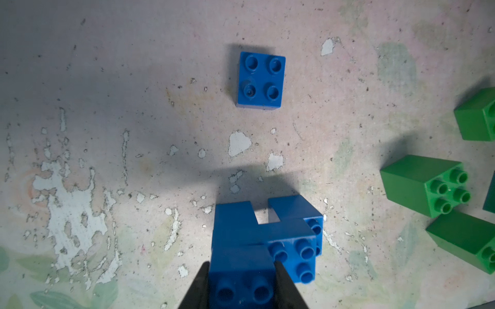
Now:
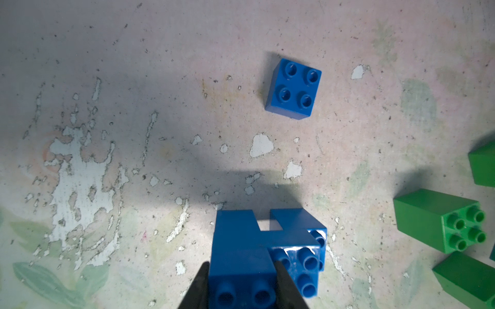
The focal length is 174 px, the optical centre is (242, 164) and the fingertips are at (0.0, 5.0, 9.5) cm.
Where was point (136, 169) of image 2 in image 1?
[120, 190]
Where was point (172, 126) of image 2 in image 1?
[146, 141]
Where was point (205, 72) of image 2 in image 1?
[167, 79]
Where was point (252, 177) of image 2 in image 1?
[234, 175]
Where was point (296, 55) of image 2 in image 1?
[258, 42]
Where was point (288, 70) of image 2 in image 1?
[249, 64]
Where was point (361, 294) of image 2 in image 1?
[358, 264]
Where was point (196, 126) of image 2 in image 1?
[170, 137]
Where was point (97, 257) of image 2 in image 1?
[104, 275]
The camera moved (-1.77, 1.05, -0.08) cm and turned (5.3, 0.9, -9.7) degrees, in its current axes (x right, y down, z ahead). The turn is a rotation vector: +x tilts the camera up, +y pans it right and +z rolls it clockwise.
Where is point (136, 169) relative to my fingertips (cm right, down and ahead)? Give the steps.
Match in image 1: (120, 190)
Lens distortion: small
With the camera's turn undone = (120, 190) rotated by (-5.3, -0.9, 9.7) degrees = (110, 185)
Disparity in x = 110 - 136 = -26 px
Pixels from centre = 110 - 242 = -132 px
Depth = (focal length * move right - pixels from centre * move ahead) / disparity = (174 * (-1.77) - (-132) * (-0.08)) / (-26) = (-307.98 - 10.56) / (-26) = -318.54 / (-26) = 12.3 cm
Right of the camera = (x - centre x) * depth / focal length = (136 - 242) * 12.3 / 174 = -7.5 cm
Down from the camera = (y - centre y) * depth / focal length = (169 - 164) * 12.3 / 174 = 0.4 cm
From the fingertips = (right, down, depth) - fingertips = (-7.5, 0.4, 12.3) - (0.0, 5.0, 9.5) = (-7.5, -4.6, 2.8) cm
Would the fingertips close on that exact spot? no
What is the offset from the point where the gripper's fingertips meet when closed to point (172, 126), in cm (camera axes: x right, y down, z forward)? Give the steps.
Match in image 1: (146, 141)
Lens distortion: small
With the camera's turn undone = (146, 141) rotated by (-5.3, -0.9, 9.7) degrees = (148, 141)
Disparity in x = 148 - 172 = -24 px
Pixels from centre = 148 - 242 = -94 px
Depth = (focal length * move right - pixels from centre * move ahead) / disparity = (174 * (-1.77) - (-94) * (-0.08)) / (-24) = (-307.98 - 7.52) / (-24) = -315.5 / (-24) = 13.1 cm
Right of the camera ~ -5.3 cm
Down from the camera ~ -2.7 cm
From the fingertips = (right, down, depth) - fingertips = (-5.3, -2.7, 13.1) - (0.0, 5.0, 9.5) = (-5.3, -7.7, 3.6) cm
Would the fingertips close on that exact spot? no
